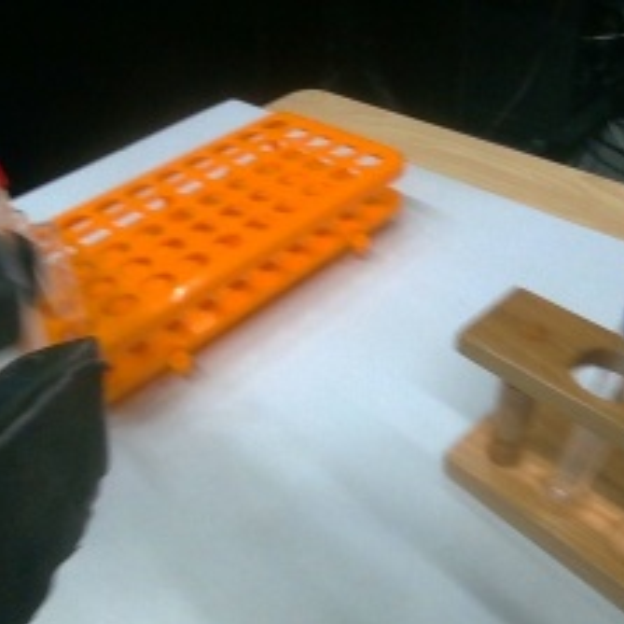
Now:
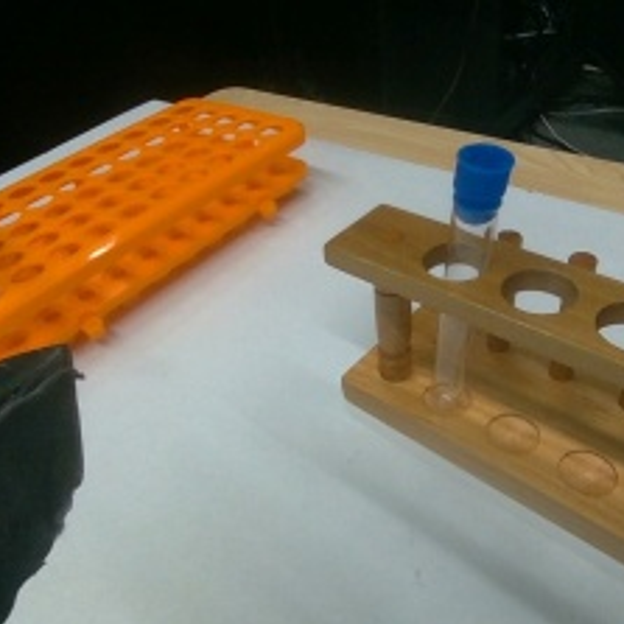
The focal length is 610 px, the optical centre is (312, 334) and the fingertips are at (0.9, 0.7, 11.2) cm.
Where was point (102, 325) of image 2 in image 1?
[188, 360]
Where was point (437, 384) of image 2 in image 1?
[551, 476]
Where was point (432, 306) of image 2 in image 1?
[572, 417]
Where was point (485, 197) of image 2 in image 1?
out of view
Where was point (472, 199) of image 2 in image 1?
out of view
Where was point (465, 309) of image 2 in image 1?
[614, 431]
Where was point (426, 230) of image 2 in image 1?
[574, 330]
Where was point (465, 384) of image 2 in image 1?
[585, 484]
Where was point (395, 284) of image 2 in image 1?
[533, 386]
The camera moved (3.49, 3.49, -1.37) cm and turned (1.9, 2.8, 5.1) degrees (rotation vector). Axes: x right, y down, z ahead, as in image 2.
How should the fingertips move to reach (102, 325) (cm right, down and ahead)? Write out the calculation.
In image 1: (188, 360)
Lens distortion: small
With the camera's turn undone = (188, 360) rotated by (-1.9, -2.8, -5.1) degrees = (160, 393)
Shift in y = 393 - 325 = 68 px
Pixels from centre = 393 - 334 = 59 px
Depth = (focal length × move down - pixels from centre × move ahead) / shift = (610 × 3.49 - 59 × (-1.37)) / 68 = (2128.9 - (-80.83)) / 68 = 2209.73 / 68 = 32.5 cm
Right of the camera = (x - centre x) × depth / focal length = (102 - 312) × 32.5 / 610 = -11.2 cm
Down from the camera = (y - centre y) × depth / focal length = (325 - 334) × 32.5 / 610 = -0.5 cm
From the fingertips = (right, down, depth) - fingertips = (-11.2, -0.5, 32.5) - (0.9, 0.7, 11.2) = (-12.1, -1.2, 21.3) cm
Between the fingers? no
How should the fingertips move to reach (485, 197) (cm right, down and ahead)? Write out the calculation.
In image 1: out of view, so can't triangulate
Estimated depth ≈ 17.3 cm
Right of the camera = (x - centre x) × depth / focal length = (485 - 312) × 17.3 / 610 = 4.9 cm
Down from the camera = (y - centre y) × depth / focal length = (197 - 334) × 17.3 / 610 = -3.9 cm
From the fingertips = (right, down, depth) - fingertips = (4.9, -3.9, 17.3) - (0.9, 0.7, 11.2) = (4.0, -4.6, 6.1) cm
Between the fingers? no
